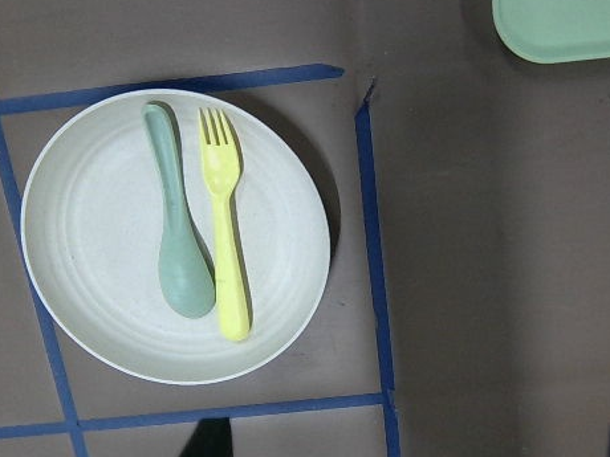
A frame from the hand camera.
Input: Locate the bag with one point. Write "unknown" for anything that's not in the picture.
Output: unknown
Input: Could you tell me how far apart the spot at pixel 268,4 and the grey-green spoon at 178,228 really are, in inches? Leave out the unit. Write "unknown" for anything that's not in the picture.
Output: 6.2
Input: How far does the pale-yellow fork at 226,228 lie from the point of view of this shot, in inches? Leave out the unit. Write "unknown" for anything that's not in the picture.
Output: 16.6
